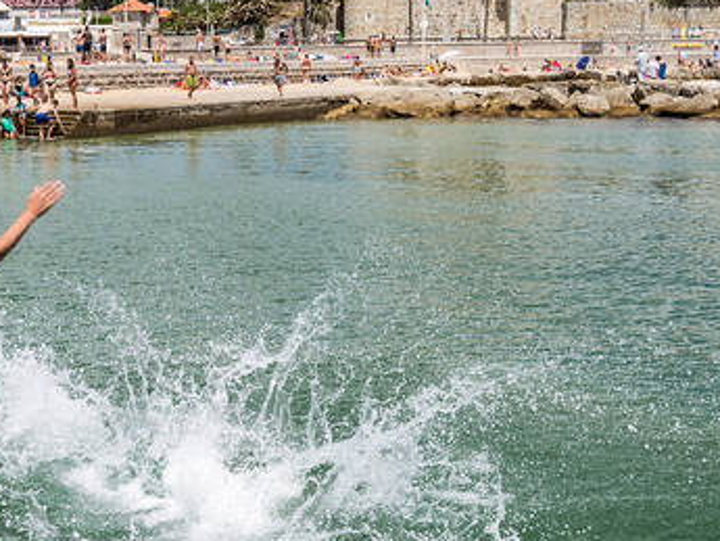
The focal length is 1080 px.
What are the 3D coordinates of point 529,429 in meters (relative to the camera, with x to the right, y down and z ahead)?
(1.38, 1.31, 9.20)

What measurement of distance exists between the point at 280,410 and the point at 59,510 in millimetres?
2410

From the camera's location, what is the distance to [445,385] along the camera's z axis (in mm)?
10131

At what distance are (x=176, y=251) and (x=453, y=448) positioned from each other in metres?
8.50

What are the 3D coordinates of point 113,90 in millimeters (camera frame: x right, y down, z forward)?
(-11370, -8289, 48689)

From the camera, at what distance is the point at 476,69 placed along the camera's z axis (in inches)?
2851

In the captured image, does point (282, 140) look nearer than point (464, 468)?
No

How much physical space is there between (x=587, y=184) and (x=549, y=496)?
18281 millimetres

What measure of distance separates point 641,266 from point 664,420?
6807mm

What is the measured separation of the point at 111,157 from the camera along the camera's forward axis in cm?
2937

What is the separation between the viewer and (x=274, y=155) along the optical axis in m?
31.2

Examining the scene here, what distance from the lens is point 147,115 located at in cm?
3716

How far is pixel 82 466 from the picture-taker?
8167 mm

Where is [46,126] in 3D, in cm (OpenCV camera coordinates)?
(-992, -456, 3327)

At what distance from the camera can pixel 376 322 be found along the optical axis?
1245cm

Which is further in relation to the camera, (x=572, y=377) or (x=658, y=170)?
(x=658, y=170)

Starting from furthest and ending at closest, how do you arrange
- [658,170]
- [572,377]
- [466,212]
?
[658,170], [466,212], [572,377]

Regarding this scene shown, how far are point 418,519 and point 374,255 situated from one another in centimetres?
926

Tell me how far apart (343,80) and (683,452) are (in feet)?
177

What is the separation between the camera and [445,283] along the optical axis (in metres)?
14.8

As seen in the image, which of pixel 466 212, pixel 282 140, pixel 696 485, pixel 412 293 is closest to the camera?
pixel 696 485

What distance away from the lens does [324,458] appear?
8.32 m

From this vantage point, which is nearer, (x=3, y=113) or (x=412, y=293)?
(x=412, y=293)
